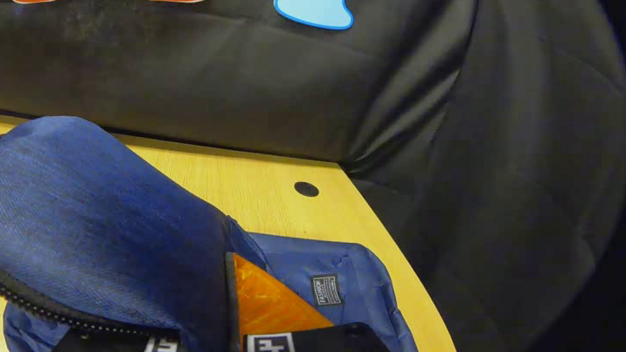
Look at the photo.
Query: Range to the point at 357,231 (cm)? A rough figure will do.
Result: 45 cm
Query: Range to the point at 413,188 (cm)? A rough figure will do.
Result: 89 cm
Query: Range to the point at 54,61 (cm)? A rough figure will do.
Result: 30 cm
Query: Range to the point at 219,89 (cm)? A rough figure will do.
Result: 47 cm
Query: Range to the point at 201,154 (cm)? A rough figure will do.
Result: 52 cm
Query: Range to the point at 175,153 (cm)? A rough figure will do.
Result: 49 cm
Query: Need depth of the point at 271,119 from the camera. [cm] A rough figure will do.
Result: 55 cm
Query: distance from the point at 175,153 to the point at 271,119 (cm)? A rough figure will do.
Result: 21 cm
